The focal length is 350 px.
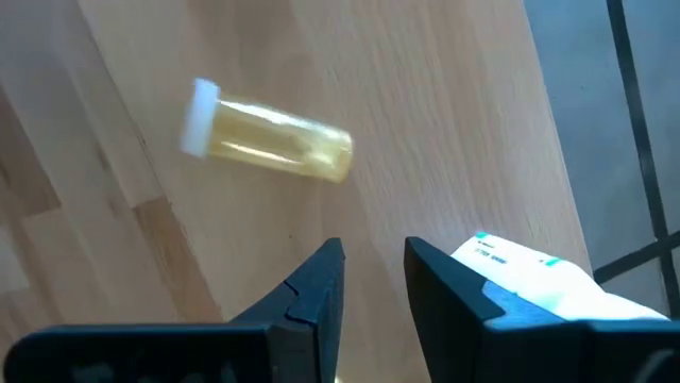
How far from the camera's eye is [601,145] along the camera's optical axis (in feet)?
4.630

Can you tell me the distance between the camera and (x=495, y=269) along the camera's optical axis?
14.5 cm

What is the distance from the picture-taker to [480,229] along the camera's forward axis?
0.185 m

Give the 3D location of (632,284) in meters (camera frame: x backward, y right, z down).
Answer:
(-1.641, 1.382, 0.450)

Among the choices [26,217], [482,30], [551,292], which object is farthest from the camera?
[26,217]

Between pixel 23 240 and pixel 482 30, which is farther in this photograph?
pixel 23 240

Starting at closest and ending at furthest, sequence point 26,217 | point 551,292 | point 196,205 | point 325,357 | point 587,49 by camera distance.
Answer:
point 325,357 → point 551,292 → point 196,205 → point 26,217 → point 587,49

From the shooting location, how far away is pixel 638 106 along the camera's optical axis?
144.3 cm

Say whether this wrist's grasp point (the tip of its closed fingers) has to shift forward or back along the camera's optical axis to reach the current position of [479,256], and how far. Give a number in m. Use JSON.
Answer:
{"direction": "forward", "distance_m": 0.052}

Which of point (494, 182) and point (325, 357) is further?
point (494, 182)

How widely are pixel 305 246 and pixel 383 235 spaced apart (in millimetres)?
39

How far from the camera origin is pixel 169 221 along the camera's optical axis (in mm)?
284

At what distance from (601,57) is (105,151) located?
1711 mm

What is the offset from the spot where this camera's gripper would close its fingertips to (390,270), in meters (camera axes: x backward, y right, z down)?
(-0.065, 0.012, 0.022)

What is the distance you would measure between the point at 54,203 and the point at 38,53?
111mm

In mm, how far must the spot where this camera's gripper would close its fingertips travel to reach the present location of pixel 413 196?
70

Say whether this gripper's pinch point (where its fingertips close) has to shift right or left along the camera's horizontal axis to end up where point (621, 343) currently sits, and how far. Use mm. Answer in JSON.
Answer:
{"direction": "right", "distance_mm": 17}

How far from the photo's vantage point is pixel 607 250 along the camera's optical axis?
4.895ft

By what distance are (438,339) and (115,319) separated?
11.94 inches

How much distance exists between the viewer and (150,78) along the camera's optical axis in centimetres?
13.9

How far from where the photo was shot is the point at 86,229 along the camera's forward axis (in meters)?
0.269

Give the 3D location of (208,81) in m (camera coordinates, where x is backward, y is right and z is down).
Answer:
(-0.145, -0.058, -0.047)

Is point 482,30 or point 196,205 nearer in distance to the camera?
point 196,205

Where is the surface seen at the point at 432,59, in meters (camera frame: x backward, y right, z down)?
(-0.168, 0.042, -0.065)

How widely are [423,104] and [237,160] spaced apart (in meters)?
0.092

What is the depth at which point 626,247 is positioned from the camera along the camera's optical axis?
152.7 cm

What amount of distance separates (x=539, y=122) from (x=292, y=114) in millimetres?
134
